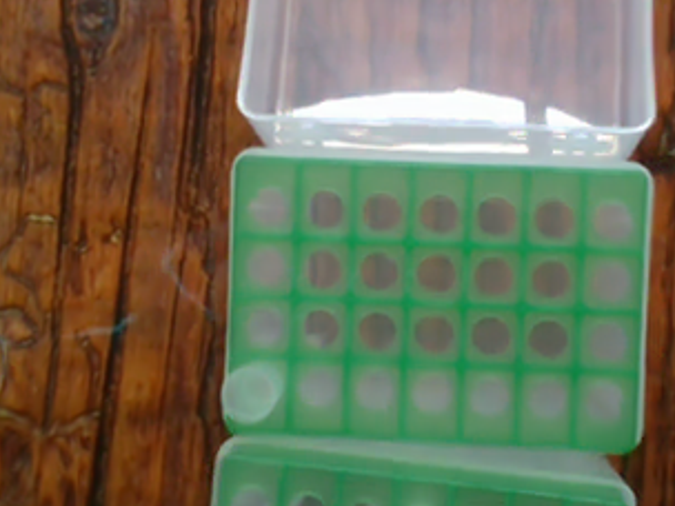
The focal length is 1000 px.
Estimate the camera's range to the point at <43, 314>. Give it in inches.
about 17.6 inches
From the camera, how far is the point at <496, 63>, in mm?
about 415 millimeters
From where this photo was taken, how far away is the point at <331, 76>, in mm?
about 423 millimeters
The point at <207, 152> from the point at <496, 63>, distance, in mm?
about 128 millimeters
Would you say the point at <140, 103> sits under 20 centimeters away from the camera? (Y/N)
N
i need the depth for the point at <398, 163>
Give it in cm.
about 29.0 centimeters
